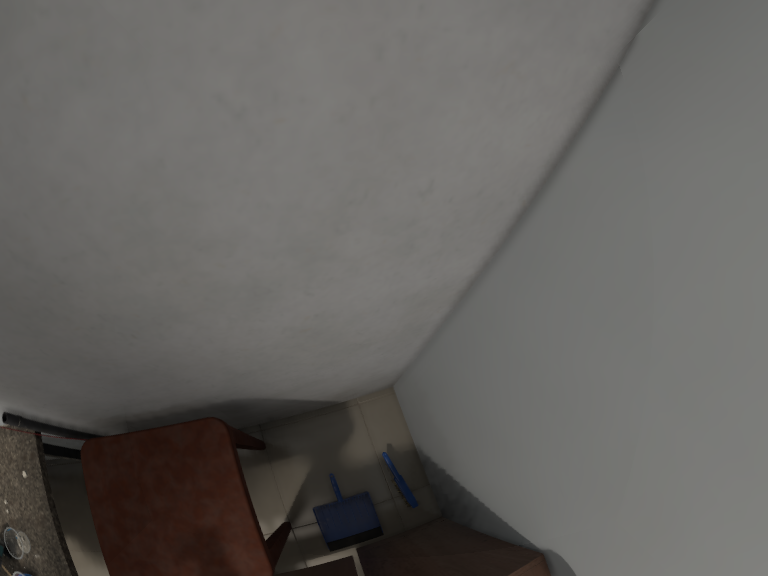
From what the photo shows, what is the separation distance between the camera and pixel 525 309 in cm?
55.3

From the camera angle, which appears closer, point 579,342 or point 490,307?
point 579,342

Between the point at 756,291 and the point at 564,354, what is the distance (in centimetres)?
31.8

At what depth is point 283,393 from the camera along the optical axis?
980 mm

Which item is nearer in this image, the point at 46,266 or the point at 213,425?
the point at 46,266

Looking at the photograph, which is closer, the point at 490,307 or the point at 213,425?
the point at 490,307

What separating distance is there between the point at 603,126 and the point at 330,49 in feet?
1.055

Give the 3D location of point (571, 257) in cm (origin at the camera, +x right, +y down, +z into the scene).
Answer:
(26.1, -4.2, 42.9)

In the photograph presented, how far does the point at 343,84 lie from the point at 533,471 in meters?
0.737

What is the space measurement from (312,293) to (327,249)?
0.350ft

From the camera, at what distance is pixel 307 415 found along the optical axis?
141.0 centimetres

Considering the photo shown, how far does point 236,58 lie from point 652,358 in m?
0.505

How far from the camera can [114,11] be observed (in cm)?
10.7

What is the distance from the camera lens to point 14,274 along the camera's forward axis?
21.4cm

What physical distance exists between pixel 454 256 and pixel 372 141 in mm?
303

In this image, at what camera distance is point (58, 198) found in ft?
0.619

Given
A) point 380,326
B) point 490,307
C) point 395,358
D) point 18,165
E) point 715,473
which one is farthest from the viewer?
point 395,358

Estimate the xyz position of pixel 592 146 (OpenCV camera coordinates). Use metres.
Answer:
(0.256, -0.173, 0.343)

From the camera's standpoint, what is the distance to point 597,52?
0.244 meters

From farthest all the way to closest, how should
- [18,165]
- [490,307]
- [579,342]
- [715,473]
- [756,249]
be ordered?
[490,307] > [579,342] > [715,473] > [756,249] > [18,165]

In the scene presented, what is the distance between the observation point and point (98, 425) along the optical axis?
2.378 feet

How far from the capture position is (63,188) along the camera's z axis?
18.5cm

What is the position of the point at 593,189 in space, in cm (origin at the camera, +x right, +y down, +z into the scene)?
(26.2, -12.3, 36.3)
